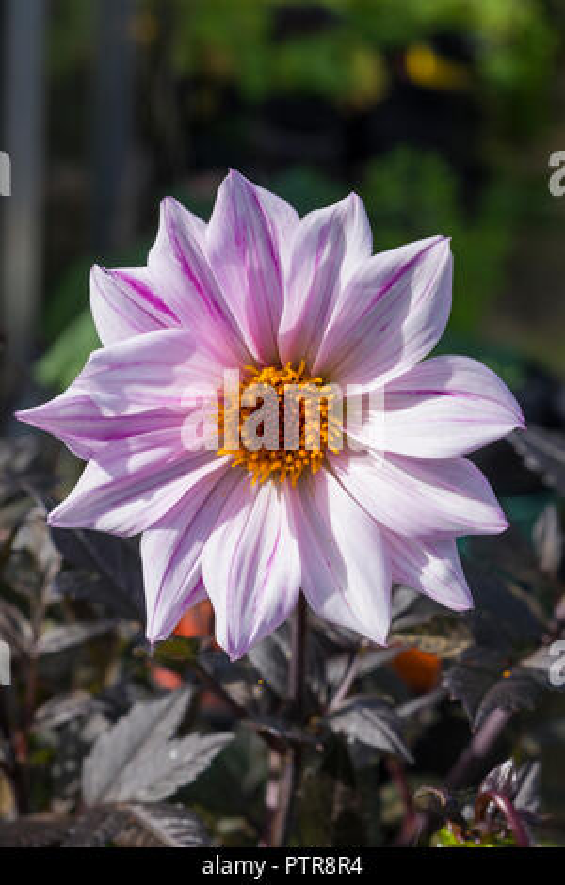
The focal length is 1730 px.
Question: Quick check: how far is the yellow disc floret at (281,422) from the plant stalk at (296,716)?
Answer: Close to 69 millimetres.

Question: Report the depth value at the dahlia flower.
Answer: The depth is 348 millimetres.

Question: Please report the distance between the lens and the pink and white petal at (251,260).
Answer: 331 millimetres from the camera.

Question: Report the depth value at the plant stalk at (296,716).
Answer: 376 millimetres.

Question: Say the depth of the yellow disc floret.
Answer: 349 millimetres, roughly.

Question: Find the distance between the pink and white petal at (251,260) and the dahlia flower at (277,488).
Answer: roughly 47 millimetres

